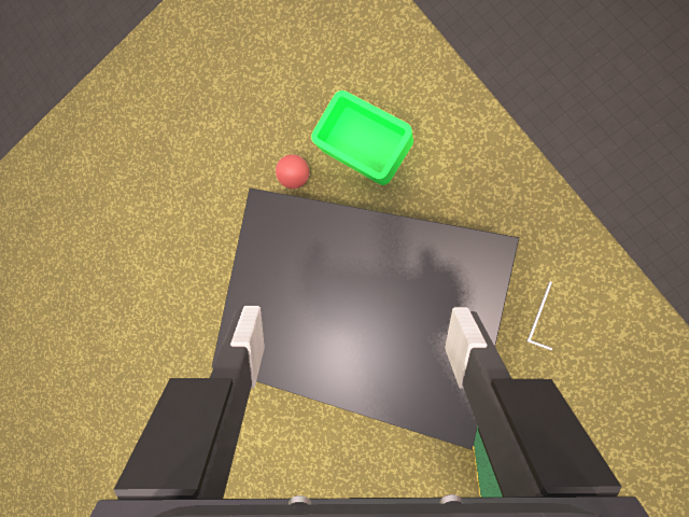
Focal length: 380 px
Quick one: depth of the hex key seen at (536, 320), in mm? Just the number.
400
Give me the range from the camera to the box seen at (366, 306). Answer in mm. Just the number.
347
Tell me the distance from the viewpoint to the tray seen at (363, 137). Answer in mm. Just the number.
450
